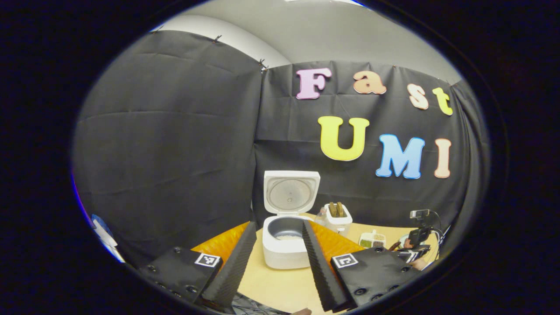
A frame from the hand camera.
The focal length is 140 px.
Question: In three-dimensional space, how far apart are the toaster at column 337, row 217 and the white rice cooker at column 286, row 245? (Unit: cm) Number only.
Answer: 34.5

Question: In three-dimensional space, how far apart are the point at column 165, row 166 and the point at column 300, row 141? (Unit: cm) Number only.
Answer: 92.6

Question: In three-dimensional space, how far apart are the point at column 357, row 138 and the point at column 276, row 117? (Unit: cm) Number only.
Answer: 67.3

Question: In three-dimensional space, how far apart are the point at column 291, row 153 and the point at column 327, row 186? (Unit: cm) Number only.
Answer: 38.9

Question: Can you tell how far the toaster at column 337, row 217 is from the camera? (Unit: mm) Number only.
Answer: 632

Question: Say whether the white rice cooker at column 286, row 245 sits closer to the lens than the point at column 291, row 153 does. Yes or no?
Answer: Yes

